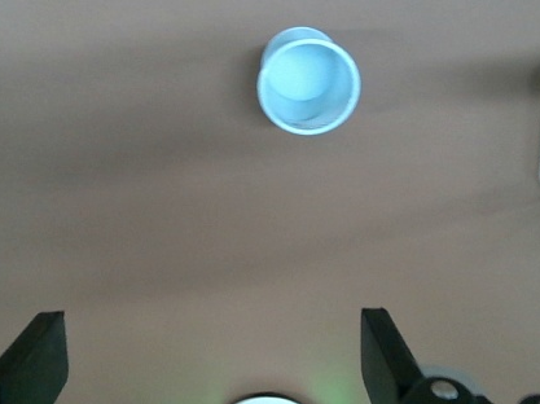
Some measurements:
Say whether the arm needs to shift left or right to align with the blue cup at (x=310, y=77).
right
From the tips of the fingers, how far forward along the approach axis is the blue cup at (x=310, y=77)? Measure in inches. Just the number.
15.1
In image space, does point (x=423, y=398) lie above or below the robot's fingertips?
below
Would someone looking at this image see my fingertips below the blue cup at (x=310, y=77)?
yes
